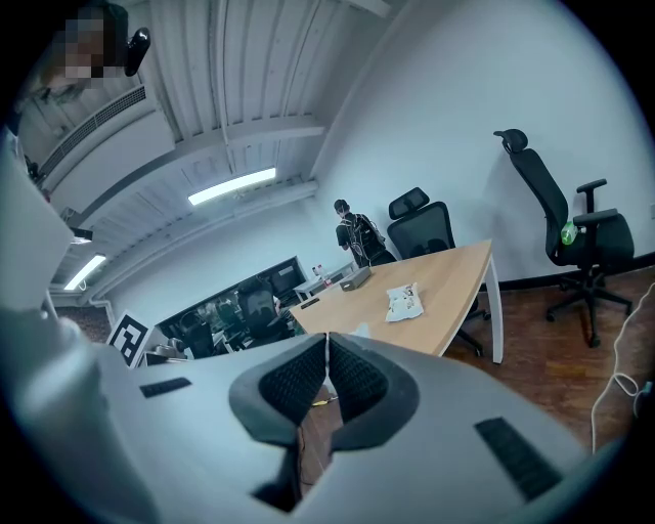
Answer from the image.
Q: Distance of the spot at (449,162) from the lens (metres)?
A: 1.01 m
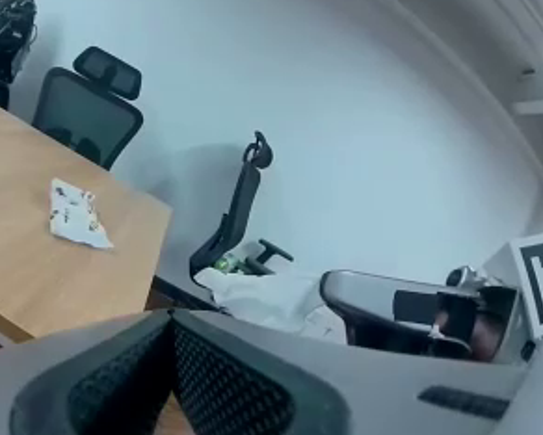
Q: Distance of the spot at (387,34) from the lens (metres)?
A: 1.83 m
